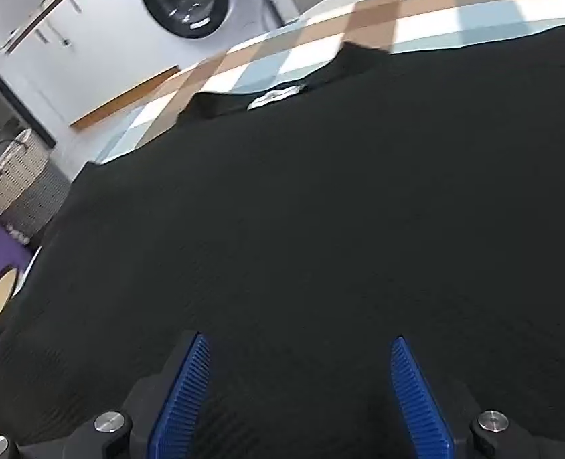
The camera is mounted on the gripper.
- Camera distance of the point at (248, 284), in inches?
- Approximately 8.6 inches
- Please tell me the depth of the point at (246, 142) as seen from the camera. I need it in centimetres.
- Approximately 32.0 centimetres
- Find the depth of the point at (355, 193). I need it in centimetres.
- Approximately 22.8 centimetres
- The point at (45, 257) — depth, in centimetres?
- Approximately 36.7 centimetres
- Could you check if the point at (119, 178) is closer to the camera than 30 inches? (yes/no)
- Yes
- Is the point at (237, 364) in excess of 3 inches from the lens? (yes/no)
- Yes
